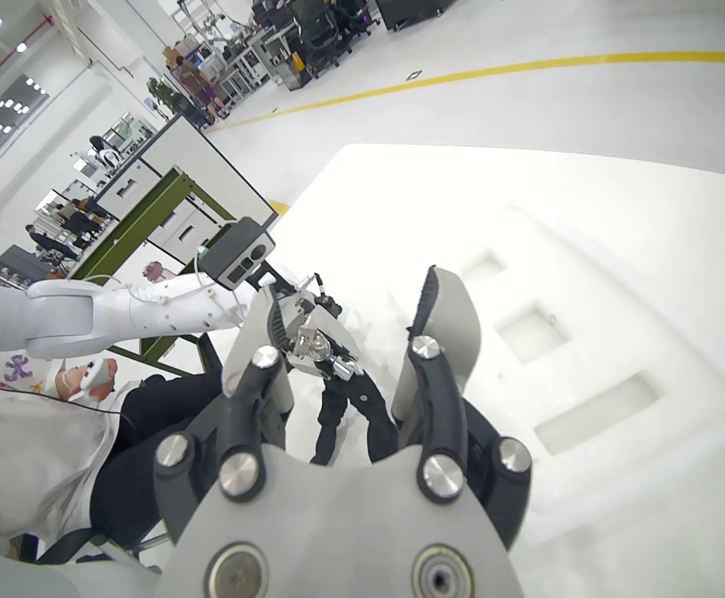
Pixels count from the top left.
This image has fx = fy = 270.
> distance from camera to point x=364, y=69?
I'd estimate 301.0 cm.
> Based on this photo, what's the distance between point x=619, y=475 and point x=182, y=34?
730.5 cm or so.
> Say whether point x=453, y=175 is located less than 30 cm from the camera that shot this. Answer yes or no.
No.
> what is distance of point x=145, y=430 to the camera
The depth is 61.1 cm.
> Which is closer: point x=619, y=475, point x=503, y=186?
point x=619, y=475
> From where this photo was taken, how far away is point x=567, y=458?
Depth: 19.5 cm.
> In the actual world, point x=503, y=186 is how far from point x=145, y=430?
I get 88.6 cm.
